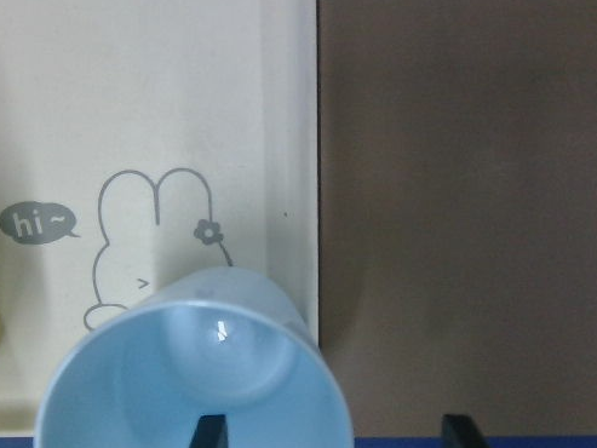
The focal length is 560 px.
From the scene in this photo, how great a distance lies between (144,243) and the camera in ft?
0.693

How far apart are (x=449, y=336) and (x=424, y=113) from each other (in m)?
0.087

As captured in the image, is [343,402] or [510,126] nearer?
[343,402]

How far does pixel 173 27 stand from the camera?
19.9 cm

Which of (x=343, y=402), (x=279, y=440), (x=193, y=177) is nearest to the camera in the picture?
(x=343, y=402)

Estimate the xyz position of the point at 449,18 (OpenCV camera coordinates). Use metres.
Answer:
(0.054, -0.073, 0.203)

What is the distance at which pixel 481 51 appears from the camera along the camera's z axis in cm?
20.5

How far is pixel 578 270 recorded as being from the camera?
218mm

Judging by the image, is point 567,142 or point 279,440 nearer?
point 279,440

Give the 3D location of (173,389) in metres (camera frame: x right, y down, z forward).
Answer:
(-0.047, 0.062, 0.209)

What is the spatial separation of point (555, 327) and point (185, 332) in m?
0.145

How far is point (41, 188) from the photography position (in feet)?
0.679

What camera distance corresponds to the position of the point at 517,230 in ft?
0.706

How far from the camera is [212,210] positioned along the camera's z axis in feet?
0.688

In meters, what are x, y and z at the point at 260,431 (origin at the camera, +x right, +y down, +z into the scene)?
(-0.013, 0.073, 0.196)

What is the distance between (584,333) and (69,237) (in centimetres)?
20.3

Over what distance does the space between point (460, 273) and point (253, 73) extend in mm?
108

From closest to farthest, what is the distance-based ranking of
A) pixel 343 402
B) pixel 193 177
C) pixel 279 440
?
pixel 343 402, pixel 279 440, pixel 193 177

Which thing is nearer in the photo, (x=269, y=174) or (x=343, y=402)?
(x=343, y=402)

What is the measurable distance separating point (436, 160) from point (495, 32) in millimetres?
50

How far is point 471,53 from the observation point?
0.205 meters

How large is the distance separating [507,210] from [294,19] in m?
0.105

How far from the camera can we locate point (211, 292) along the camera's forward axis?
17.0 centimetres
